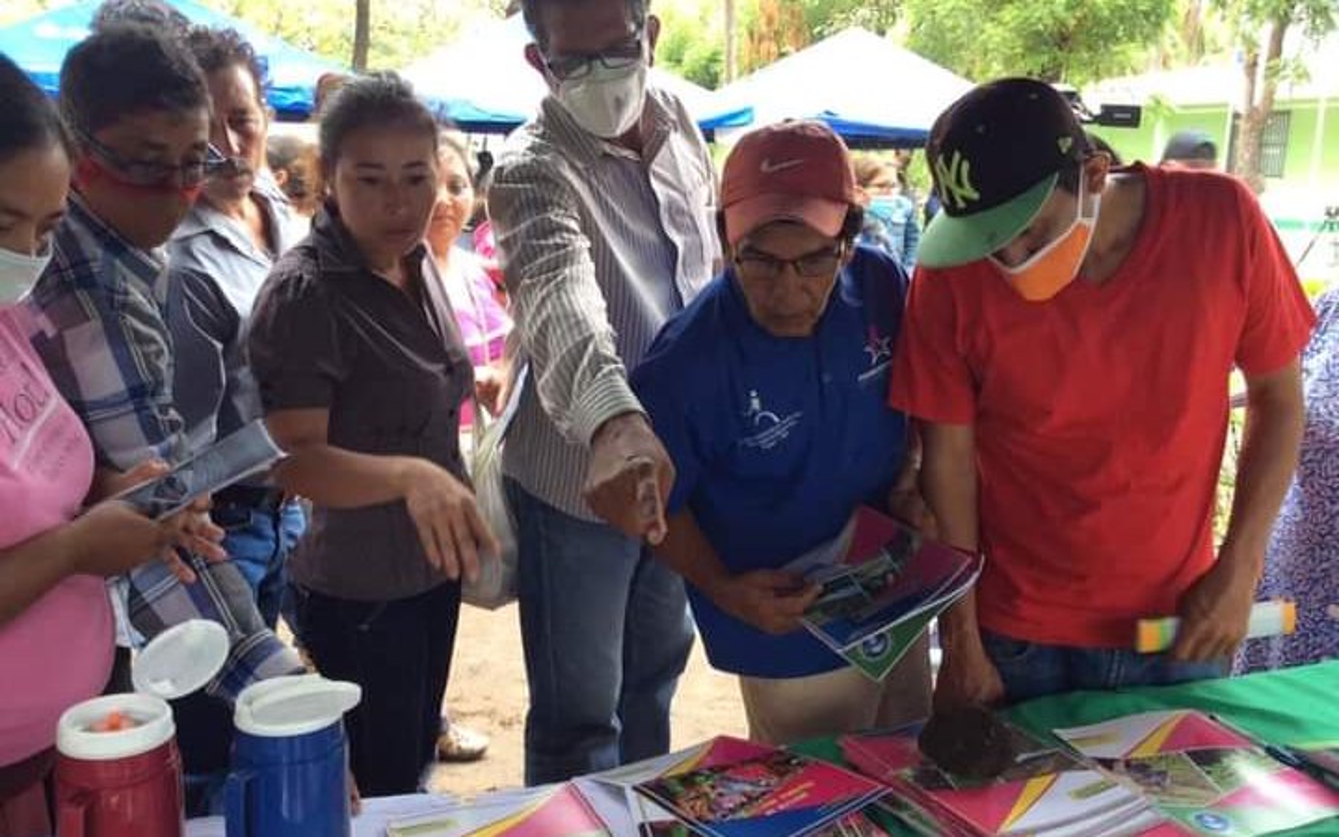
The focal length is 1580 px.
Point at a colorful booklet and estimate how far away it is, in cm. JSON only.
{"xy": [880, 590], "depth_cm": 182.3}
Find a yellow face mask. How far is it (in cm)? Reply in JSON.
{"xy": [1055, 257], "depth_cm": 181.0}
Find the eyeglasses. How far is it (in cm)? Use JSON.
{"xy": [155, 168], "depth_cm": 186.5}
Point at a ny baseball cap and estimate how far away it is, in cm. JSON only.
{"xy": [995, 166], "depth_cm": 175.0}
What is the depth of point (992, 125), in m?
1.753
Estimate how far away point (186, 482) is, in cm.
147.1
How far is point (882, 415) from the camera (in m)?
1.938
